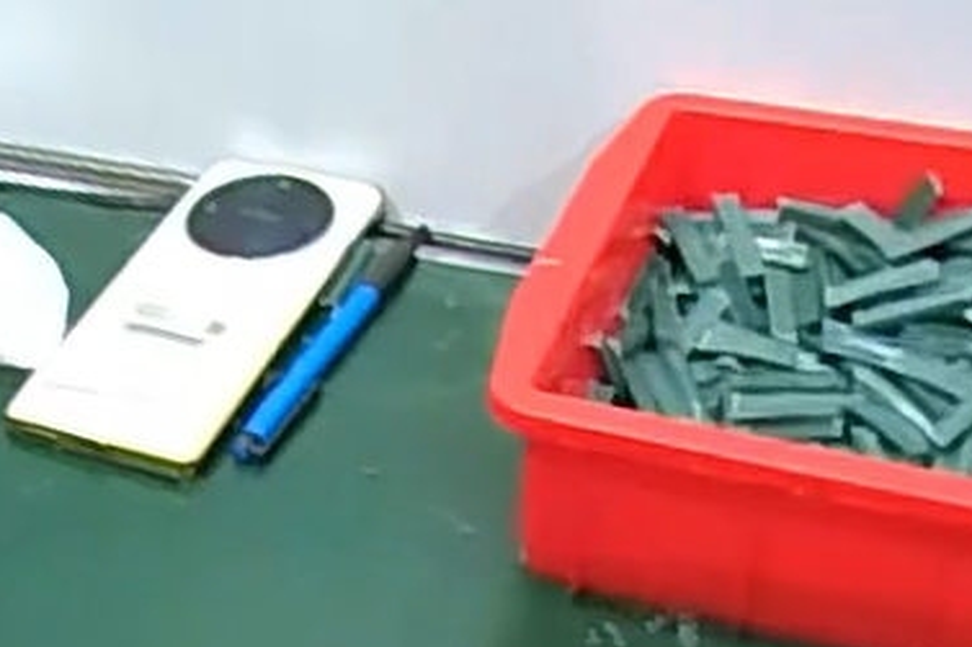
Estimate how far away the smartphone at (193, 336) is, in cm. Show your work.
Edges: (299, 168), (92, 449)
Actual size across the view ≈ 12.4 cm
Apparent size = sqrt((299 - 92)^2 + (449 - 168)^2) = 349 px
Focal length ≈ 1660 px
Depth = focal length * actual size / apparent size = 1660 * 12.4 / 349 = 59.0 cm
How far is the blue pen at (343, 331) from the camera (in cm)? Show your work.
Edges: (419, 226), (237, 462)
Actual size across the view ≈ 10.5 cm
Apparent size = sqrt((419 - 237)^2 + (462 - 226)^2) = 298 px
Depth = focal length * actual size / apparent size = 1660 * 10.5 / 298 = 58.5 cm
